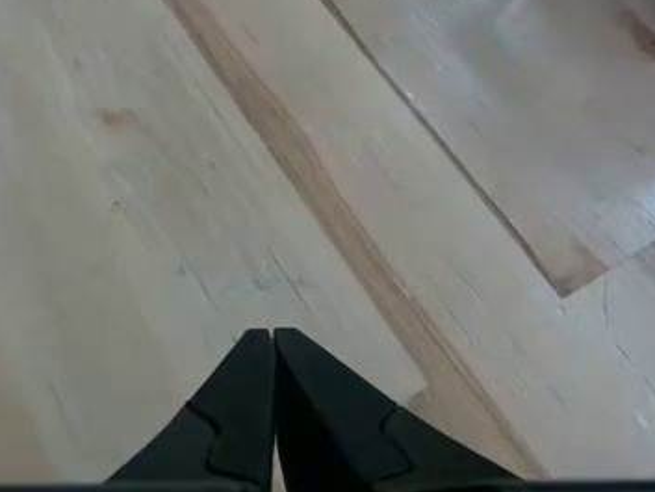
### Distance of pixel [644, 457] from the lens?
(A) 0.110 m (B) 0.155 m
(B)

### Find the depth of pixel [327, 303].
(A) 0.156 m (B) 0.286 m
(A)

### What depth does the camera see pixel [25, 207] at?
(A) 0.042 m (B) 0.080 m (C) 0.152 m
(C)

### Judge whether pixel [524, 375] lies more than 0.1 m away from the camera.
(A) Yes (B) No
(A)

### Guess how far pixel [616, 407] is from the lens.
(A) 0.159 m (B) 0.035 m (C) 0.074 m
(A)

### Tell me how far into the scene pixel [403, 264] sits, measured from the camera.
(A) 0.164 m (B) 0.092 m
(A)

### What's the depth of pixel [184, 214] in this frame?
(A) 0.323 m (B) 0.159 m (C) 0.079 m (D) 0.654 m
(B)

